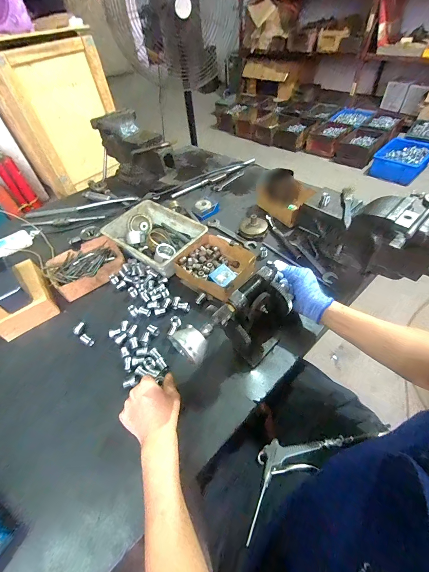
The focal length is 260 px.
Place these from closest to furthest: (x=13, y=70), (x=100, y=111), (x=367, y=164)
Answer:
(x=13, y=70)
(x=100, y=111)
(x=367, y=164)

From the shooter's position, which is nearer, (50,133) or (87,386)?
(87,386)

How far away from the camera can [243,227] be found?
734 millimetres

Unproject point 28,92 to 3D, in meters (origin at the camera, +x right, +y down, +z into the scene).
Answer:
(-1.136, -1.182, 1.597)

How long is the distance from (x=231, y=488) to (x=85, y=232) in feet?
2.392

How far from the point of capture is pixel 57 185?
2.066 m

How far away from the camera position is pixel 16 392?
495 mm

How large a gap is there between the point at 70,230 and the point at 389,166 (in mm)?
2345

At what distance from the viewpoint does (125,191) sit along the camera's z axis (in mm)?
1021

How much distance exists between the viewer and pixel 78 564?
335mm

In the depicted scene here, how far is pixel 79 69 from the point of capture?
169.6 centimetres

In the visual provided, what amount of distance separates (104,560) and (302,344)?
440 mm

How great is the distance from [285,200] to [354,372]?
76.0cm

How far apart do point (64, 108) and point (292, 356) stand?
216.3cm

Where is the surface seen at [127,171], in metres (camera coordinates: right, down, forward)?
(-0.336, -0.442, 1.008)

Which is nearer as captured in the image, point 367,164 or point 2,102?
point 2,102

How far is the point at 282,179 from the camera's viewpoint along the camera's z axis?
31.96 inches

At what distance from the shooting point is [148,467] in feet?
1.053

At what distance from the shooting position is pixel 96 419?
0.471 m

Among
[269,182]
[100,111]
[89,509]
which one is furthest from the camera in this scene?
[100,111]

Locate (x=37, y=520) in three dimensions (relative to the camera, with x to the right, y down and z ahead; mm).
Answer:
(-246, 327, 364)

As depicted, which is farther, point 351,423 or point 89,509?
point 351,423

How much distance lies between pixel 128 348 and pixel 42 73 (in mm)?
1964
